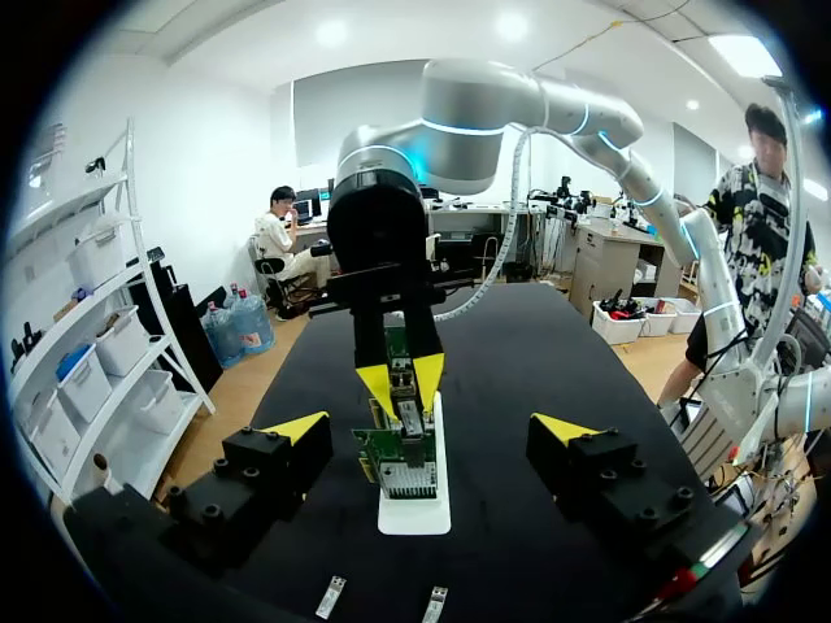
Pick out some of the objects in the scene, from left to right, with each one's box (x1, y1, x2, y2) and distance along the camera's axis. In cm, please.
1. blue water jug: [201, 302, 243, 369]; 150.5 cm
2. blue water jug: [231, 289, 275, 354]; 172.0 cm
3. black office chair: [254, 240, 332, 319]; 237.7 cm
4. computer monitor: [292, 200, 312, 225]; 268.2 cm
5. computer monitor: [296, 188, 322, 218]; 269.4 cm
6. white plastic stand: [378, 392, 452, 536]; 24.4 cm
7. gray cabinet: [570, 219, 680, 318]; 165.2 cm
8. white storage bin: [592, 301, 644, 345]; 161.2 cm
9. white storage bin: [634, 297, 678, 336]; 159.4 cm

